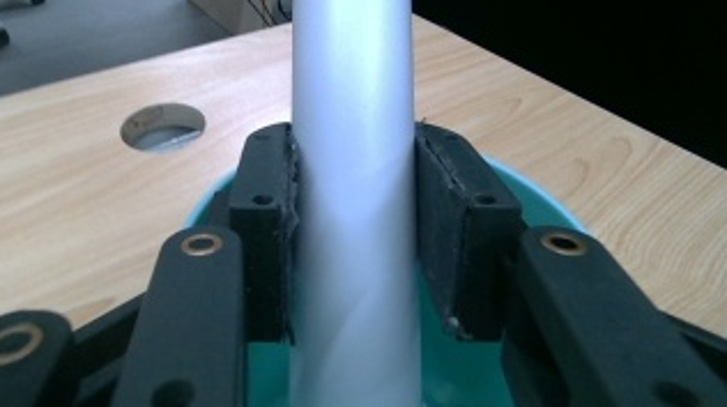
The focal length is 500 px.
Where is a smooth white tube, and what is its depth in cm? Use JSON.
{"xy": [355, 366], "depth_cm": 8.6}
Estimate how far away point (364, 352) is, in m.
0.09
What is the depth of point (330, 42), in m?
0.09
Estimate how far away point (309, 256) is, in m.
0.09
